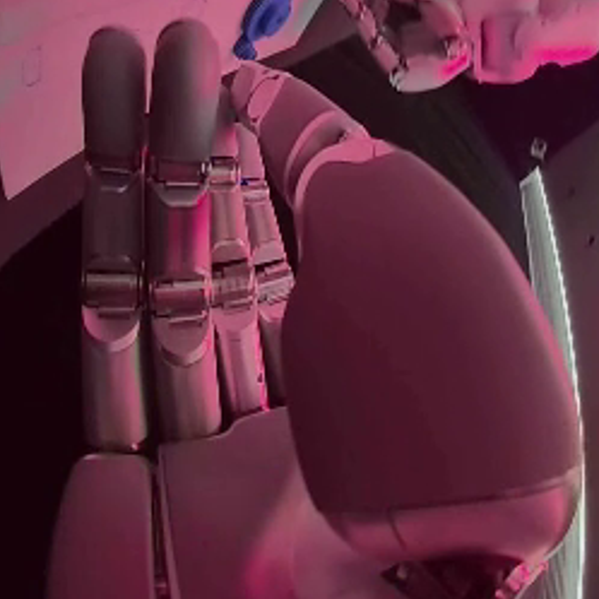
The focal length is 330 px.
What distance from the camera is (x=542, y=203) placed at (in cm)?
249.8

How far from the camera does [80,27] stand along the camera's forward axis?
0.389 ft

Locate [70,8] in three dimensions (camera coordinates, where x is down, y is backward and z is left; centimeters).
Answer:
(-10.3, -10.5, 11.4)

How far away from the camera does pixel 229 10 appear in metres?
0.215

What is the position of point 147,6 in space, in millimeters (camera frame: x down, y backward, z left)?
(-133, -145, 94)

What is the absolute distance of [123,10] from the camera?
0.438 feet

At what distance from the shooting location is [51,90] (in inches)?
5.28

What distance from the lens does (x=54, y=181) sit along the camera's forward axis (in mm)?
198

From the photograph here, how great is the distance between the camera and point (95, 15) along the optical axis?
120 mm

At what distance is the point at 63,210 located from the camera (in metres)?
0.239

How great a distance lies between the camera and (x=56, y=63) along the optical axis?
0.124m
